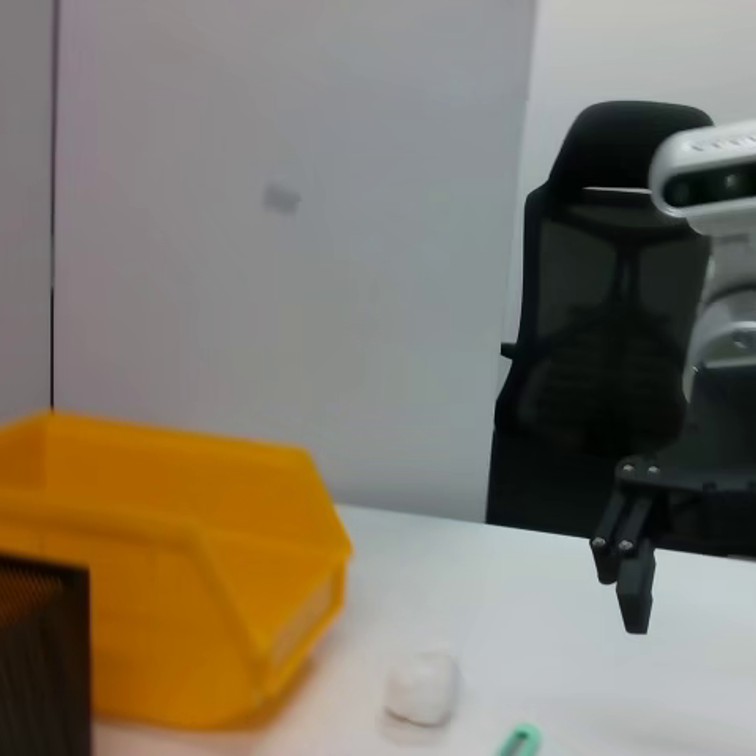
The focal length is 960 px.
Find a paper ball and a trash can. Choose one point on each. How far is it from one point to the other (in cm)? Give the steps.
Paper ball: pixel (424, 687), depth ≈ 50.8 cm
Trash can: pixel (153, 552), depth ≈ 46.8 cm
Difference across the image ≈ 15.3 cm
Depth difference = 50.8 − 46.8 = 4.0 cm
Total distance = √(difference across the image² + depth difference²) = √(15.3² + 4.0²) = 15.8 cm
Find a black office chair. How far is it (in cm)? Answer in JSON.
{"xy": [607, 315], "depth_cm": 216.0}
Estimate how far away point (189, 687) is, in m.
0.484
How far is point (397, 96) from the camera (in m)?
0.797
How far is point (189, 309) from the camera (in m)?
0.846
